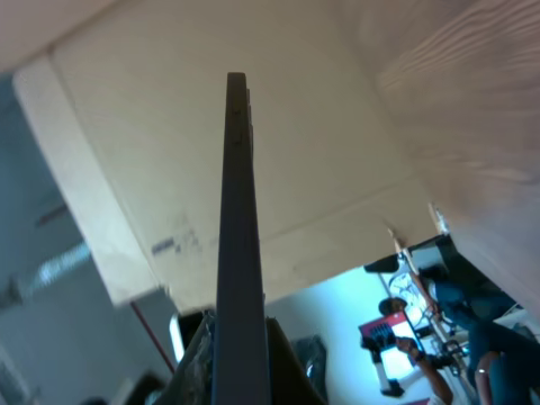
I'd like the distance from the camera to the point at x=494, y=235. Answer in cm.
Roughly 54.1 centimetres.
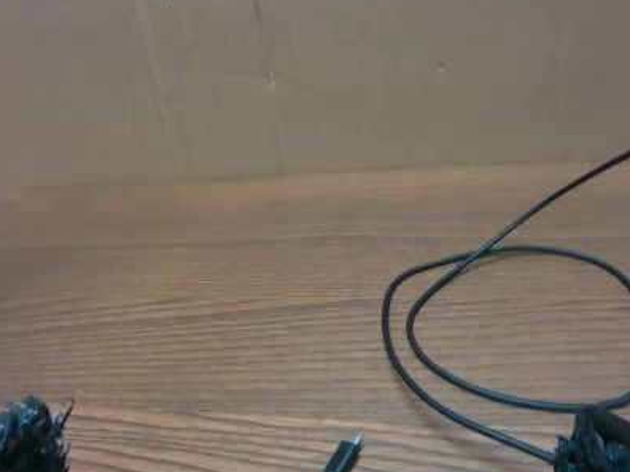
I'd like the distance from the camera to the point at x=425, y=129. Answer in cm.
Roughly 59.7 centimetres.
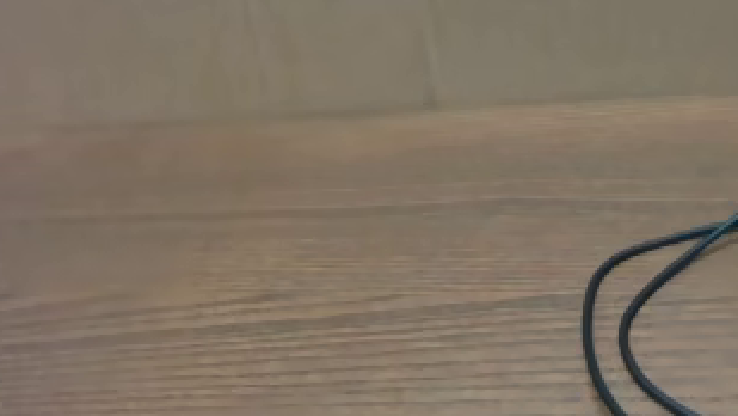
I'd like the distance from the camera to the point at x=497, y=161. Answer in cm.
Roughly 54.7 centimetres.
